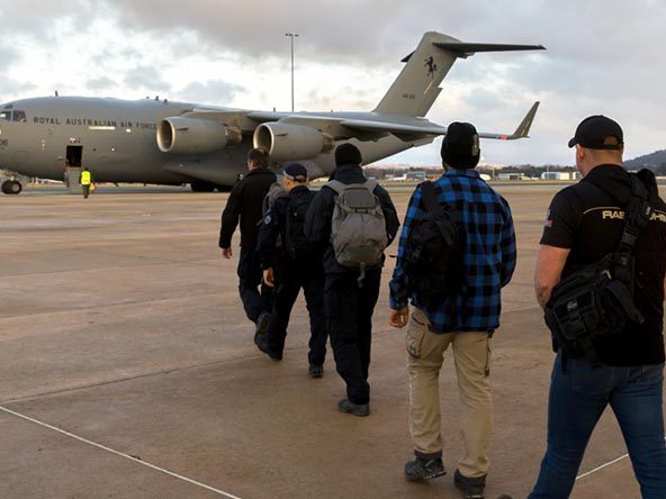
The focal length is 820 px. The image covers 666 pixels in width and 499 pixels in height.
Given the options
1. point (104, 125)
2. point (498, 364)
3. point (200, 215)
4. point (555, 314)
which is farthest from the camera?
point (104, 125)

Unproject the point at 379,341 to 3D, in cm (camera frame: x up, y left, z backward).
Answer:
(-75, -38, -674)

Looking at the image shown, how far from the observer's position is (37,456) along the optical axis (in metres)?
3.99

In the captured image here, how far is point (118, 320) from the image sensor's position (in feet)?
24.4

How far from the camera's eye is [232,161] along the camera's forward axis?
35.7 m

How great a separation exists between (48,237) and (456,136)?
41.3ft

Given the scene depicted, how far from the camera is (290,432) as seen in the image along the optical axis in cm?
444

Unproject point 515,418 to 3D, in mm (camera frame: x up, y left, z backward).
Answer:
(-963, -1040, -4649)

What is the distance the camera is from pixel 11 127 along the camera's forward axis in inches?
1199

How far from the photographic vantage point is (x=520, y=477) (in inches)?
151

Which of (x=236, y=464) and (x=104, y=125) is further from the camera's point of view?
(x=104, y=125)

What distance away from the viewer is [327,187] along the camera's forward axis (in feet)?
16.1

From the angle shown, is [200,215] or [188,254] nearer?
[188,254]

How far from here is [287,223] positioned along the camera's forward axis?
5.50 metres

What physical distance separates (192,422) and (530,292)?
17.9 ft

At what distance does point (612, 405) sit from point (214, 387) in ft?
9.68

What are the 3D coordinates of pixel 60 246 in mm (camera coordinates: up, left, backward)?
(46, 4471, -13480)

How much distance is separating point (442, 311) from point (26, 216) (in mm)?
18796

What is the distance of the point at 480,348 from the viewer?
3733 millimetres

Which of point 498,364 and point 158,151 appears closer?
point 498,364

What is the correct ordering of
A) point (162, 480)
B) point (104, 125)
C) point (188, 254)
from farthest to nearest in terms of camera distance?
point (104, 125) → point (188, 254) → point (162, 480)

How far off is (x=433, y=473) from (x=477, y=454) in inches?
10.0

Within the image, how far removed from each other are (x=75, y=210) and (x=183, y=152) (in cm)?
985
